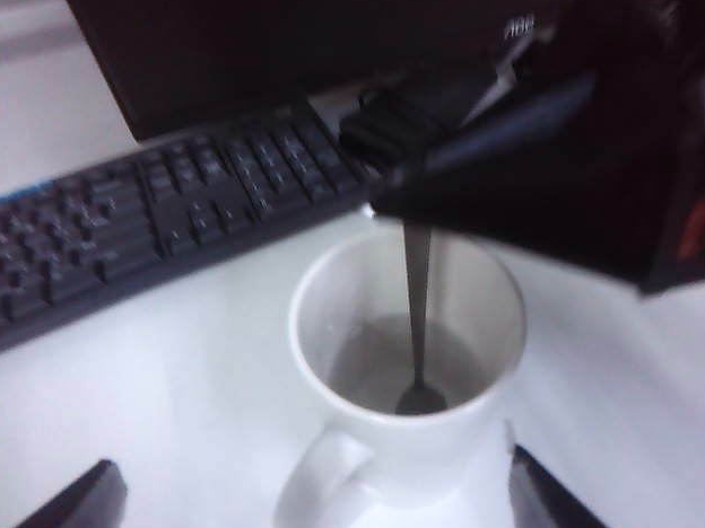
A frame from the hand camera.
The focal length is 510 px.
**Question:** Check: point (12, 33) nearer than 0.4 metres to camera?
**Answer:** No.

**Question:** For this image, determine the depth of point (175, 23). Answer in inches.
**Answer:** Point (175, 23) has a depth from the camera of 11.0 inches.

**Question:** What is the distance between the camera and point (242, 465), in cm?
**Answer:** The distance from the camera to point (242, 465) is 27.4 centimetres.

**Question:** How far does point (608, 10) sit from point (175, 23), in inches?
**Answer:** The vector from point (175, 23) to point (608, 10) has a length of 8.9 inches.

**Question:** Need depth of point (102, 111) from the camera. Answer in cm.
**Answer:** The depth of point (102, 111) is 50.1 centimetres.

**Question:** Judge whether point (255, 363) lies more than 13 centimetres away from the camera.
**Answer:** Yes.

